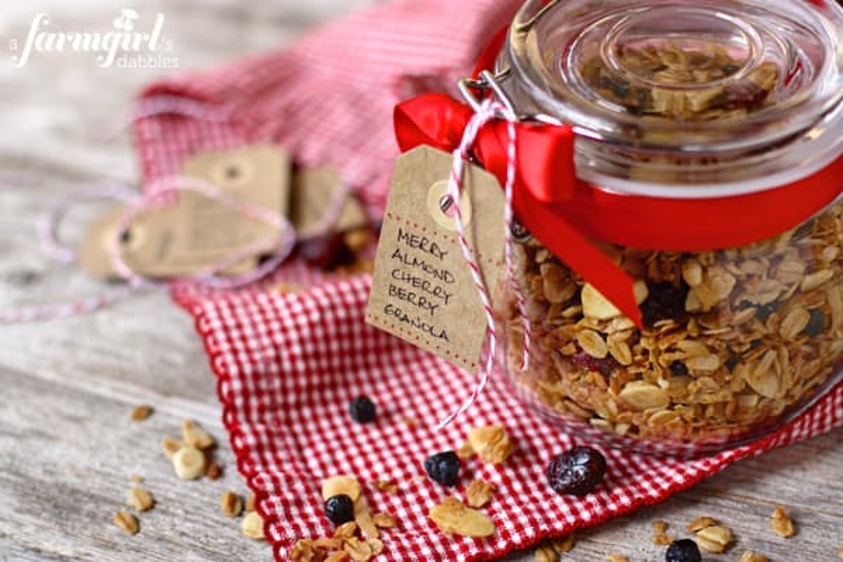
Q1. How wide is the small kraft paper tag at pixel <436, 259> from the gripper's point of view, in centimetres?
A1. 3.8 cm

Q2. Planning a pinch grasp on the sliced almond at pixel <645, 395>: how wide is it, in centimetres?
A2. 0.8 cm

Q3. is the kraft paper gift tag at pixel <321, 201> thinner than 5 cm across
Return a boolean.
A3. true

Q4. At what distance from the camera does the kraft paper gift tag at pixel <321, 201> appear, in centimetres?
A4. 67.9 cm

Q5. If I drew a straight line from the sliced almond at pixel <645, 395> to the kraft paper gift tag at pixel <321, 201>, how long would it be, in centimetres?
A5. 22.2 cm

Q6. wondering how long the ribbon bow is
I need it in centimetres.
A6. 8.9 cm

